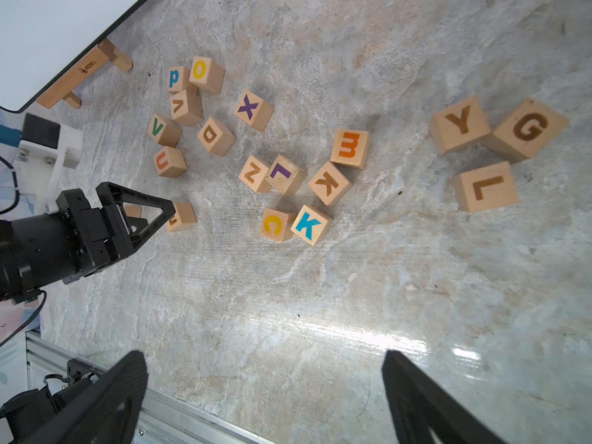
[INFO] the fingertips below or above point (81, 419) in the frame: above
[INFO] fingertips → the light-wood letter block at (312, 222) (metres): 0.171
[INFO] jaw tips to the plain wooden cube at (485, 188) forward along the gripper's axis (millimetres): 119
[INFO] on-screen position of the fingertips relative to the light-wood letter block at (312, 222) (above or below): below
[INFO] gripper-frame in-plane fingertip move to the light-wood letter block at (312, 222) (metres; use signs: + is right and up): (0.042, -0.026)
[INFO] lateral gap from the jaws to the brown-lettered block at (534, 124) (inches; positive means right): 7.4
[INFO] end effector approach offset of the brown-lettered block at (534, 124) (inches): 4.9
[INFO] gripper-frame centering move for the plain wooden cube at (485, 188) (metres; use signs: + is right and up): (0.164, 0.024)
